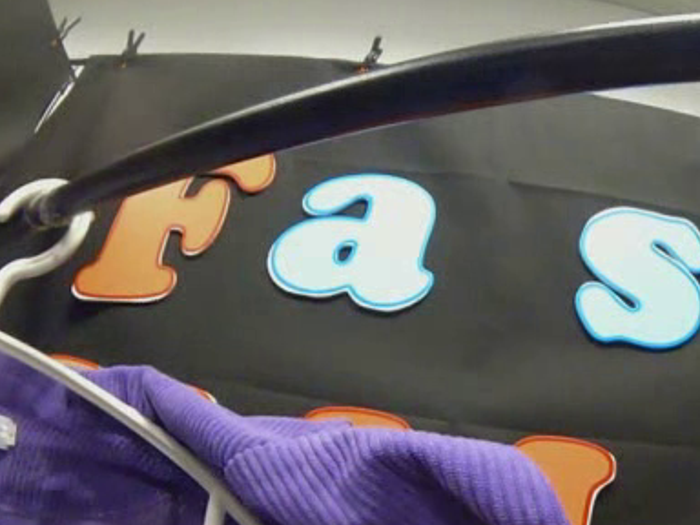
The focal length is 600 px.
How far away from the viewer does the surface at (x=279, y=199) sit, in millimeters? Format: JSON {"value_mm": 906}
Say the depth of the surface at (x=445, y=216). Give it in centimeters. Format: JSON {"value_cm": 85.8}
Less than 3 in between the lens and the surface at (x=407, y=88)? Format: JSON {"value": false}
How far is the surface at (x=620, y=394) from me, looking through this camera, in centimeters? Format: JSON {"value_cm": 65.2}
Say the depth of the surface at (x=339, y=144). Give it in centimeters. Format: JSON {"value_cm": 97.4}
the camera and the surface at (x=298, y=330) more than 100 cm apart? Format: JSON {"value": false}
